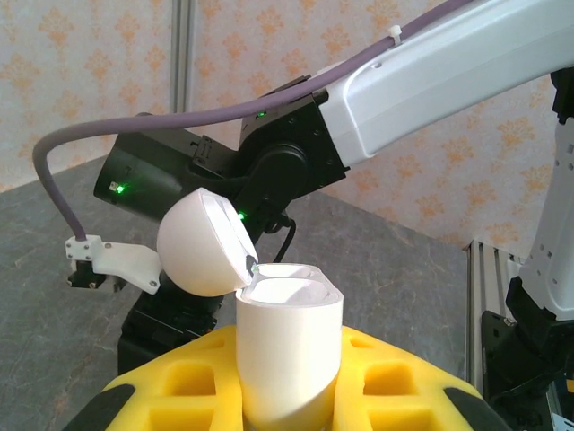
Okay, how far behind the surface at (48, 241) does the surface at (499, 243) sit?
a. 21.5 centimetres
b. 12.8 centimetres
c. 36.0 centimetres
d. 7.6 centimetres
a.
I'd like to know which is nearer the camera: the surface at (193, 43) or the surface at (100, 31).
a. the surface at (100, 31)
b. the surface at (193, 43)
a.
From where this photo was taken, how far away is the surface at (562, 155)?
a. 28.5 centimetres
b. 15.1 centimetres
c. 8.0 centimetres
a.
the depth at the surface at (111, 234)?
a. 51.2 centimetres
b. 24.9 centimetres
a.
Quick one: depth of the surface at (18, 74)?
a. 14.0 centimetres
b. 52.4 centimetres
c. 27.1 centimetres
b.
